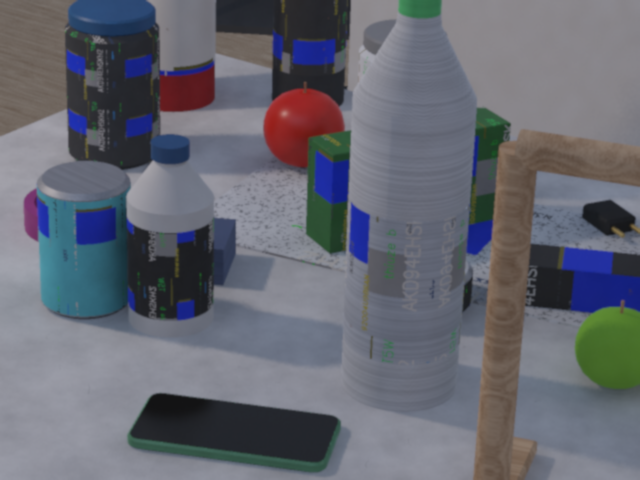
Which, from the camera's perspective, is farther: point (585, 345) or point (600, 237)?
point (600, 237)

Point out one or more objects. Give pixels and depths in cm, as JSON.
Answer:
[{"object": "phone", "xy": [235, 432], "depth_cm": 132.0}, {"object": "bottle", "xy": [170, 244], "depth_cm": 142.6}]

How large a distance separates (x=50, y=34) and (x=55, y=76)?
301mm

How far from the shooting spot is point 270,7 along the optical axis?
2878 mm

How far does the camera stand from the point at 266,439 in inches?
51.68

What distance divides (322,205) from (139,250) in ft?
0.708

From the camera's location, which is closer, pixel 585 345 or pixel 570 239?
pixel 585 345

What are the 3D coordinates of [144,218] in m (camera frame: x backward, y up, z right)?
(-1.422, 0.017, -0.135)

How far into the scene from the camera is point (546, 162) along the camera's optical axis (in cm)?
112.8

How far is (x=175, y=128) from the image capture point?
6.094 ft

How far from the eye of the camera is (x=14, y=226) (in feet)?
5.374

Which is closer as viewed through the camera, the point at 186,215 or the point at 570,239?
the point at 186,215

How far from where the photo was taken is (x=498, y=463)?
4.027 ft

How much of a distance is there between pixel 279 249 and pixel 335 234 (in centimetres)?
5.2

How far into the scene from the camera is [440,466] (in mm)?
1303

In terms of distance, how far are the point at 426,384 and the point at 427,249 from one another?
11.1 cm

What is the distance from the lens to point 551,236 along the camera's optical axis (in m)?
1.648

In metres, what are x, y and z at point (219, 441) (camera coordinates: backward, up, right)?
(-1.308, -0.142, -0.071)
